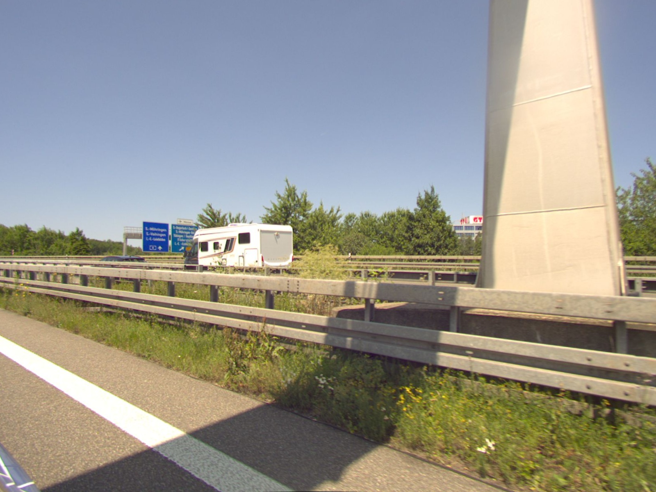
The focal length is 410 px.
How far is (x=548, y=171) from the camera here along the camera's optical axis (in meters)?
4.14

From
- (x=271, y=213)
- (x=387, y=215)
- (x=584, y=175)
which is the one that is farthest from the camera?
(x=387, y=215)

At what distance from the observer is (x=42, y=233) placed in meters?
72.4

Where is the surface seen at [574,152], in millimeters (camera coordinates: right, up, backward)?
(2374, 871, -3999)

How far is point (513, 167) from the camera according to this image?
14.3ft

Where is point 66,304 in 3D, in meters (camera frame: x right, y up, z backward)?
(-6.25, -1.34, -9.61)

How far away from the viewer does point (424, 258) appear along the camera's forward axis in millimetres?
24631

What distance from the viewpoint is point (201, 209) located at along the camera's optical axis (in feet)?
140

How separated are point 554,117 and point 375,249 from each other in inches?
1072

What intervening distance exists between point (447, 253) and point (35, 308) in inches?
883

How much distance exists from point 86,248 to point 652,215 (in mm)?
71106

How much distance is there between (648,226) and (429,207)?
12.0 metres

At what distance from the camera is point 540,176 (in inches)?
165

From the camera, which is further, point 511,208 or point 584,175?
point 511,208

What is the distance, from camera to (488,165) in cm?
454

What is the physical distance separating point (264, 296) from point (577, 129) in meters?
6.65

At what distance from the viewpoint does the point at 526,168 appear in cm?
428

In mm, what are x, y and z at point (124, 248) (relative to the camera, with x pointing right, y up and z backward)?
(-31164, -364, -61995)

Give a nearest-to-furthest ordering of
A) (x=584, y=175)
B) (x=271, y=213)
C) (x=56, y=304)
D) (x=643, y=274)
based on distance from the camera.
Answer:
(x=584, y=175) < (x=56, y=304) < (x=643, y=274) < (x=271, y=213)

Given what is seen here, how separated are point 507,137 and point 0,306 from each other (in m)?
13.3

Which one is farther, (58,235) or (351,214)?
(58,235)

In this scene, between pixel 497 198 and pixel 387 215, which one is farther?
pixel 387 215

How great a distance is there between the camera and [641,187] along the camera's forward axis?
66.5 ft
